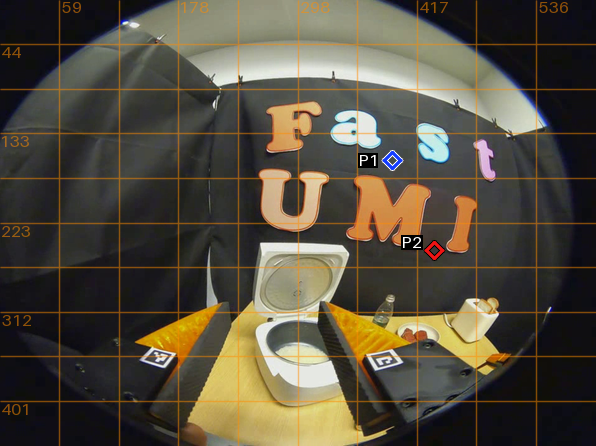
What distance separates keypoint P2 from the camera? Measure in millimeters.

724 millimeters

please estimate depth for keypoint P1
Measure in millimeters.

734 millimeters

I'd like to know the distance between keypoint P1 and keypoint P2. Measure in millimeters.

475 millimeters

